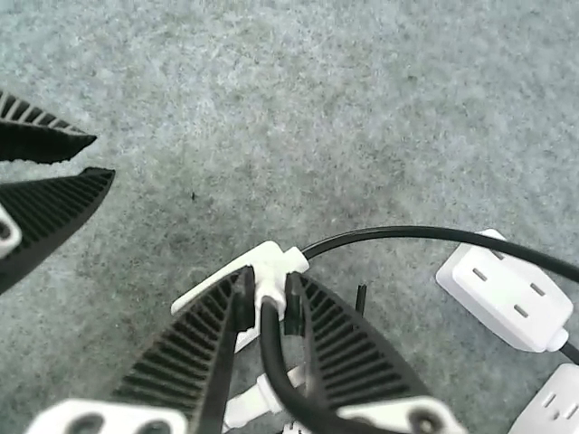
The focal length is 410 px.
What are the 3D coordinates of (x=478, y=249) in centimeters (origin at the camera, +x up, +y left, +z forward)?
(-1.3, -7.4, 16.9)

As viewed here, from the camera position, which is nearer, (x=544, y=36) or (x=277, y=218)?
(x=277, y=218)

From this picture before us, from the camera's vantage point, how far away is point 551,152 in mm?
203

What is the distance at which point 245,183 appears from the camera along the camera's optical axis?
0.18 meters

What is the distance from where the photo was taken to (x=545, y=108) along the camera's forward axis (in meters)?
0.21

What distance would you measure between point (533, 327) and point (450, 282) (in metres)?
0.04

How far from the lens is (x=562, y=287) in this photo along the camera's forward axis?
188 millimetres

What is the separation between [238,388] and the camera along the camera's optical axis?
6.29 inches

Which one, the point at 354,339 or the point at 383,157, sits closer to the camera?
the point at 354,339

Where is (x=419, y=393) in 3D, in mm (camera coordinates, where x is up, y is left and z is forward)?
(-34, -23, 80)

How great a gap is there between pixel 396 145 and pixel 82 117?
141 millimetres

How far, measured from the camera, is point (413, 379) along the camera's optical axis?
0.08 meters

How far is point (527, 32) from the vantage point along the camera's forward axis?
0.715ft

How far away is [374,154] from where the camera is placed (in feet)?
0.62

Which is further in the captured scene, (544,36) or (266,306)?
(544,36)

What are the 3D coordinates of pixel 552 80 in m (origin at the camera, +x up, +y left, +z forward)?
(0.071, -0.132, 0.212)

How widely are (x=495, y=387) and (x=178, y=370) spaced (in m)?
0.15

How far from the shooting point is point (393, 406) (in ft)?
0.25

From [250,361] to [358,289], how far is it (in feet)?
0.17

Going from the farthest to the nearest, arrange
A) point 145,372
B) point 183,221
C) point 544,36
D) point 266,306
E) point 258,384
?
1. point 544,36
2. point 183,221
3. point 258,384
4. point 266,306
5. point 145,372

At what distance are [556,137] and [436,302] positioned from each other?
0.11m

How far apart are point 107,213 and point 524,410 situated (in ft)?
0.63

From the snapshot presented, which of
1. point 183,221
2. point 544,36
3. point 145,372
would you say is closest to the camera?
point 145,372
